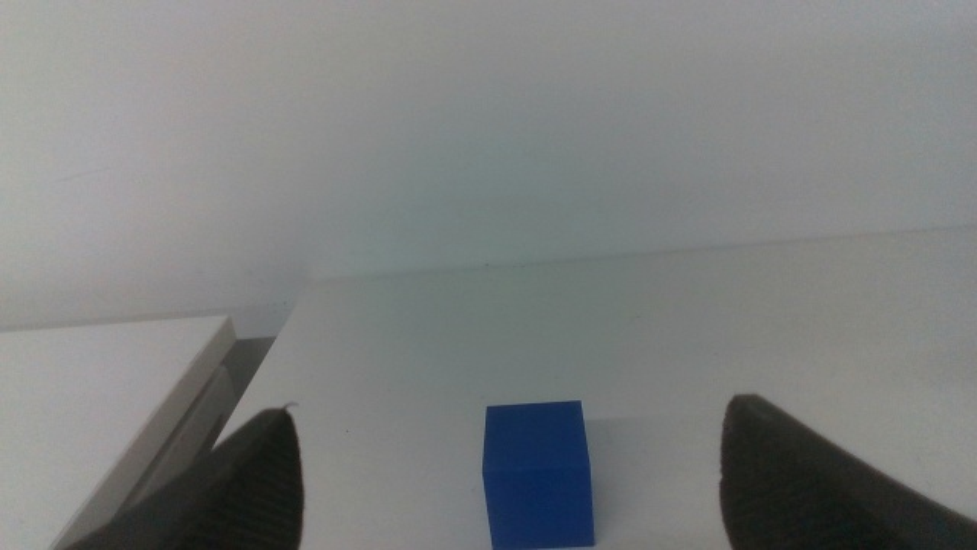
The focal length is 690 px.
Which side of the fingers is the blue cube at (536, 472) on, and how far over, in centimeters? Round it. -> 2 cm to the right, roughly.
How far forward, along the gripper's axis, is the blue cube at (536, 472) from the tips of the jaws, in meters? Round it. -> Approx. 0.16 m.
